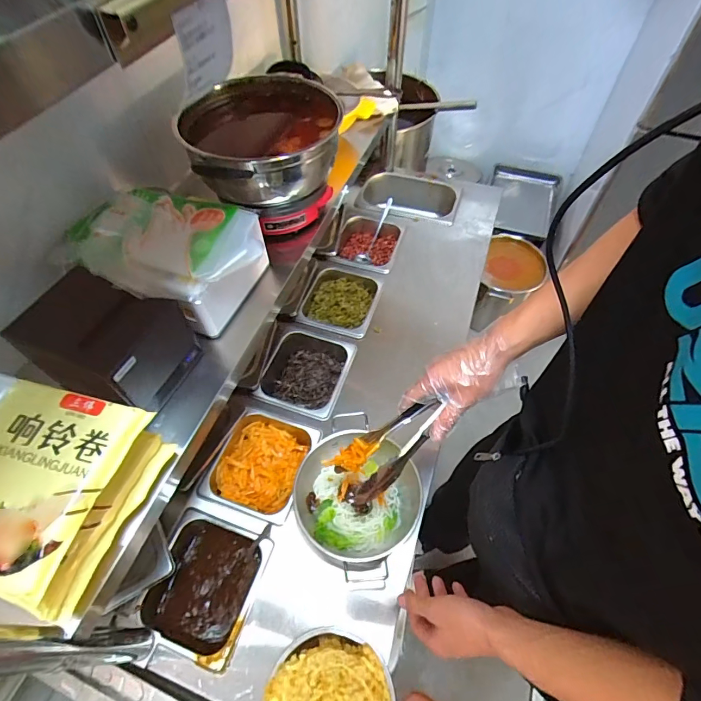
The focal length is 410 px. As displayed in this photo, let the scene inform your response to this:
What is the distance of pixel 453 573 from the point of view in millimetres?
1183

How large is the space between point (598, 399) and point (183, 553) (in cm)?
63.0

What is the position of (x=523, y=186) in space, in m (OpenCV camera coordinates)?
(0.742, -0.705, 1.777)

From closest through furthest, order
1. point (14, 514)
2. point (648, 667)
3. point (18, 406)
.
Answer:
1. point (648, 667)
2. point (14, 514)
3. point (18, 406)

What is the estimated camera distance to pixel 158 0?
0.283 meters

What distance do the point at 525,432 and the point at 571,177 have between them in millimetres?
1678

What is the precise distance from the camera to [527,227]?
1.826m

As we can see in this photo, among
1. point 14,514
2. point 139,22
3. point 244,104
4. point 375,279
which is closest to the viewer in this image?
point 139,22

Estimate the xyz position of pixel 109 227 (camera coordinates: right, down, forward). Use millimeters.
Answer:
(-331, -168, 569)

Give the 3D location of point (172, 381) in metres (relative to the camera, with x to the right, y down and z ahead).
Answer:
(-0.230, 0.040, 0.535)

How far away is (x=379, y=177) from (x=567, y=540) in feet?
3.010

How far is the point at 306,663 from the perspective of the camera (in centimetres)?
48.4

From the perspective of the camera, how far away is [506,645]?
0.408 metres

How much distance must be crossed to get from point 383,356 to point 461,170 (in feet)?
4.226

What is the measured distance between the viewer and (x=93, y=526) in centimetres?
40.5

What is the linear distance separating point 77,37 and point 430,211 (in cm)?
89.2

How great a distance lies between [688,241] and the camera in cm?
28.7

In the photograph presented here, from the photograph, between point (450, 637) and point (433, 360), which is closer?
point (450, 637)

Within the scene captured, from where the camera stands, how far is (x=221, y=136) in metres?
0.699

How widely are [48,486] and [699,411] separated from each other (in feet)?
1.698

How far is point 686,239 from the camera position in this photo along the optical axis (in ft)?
0.951

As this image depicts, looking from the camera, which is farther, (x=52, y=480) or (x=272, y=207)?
(x=272, y=207)

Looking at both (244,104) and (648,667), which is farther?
(244,104)
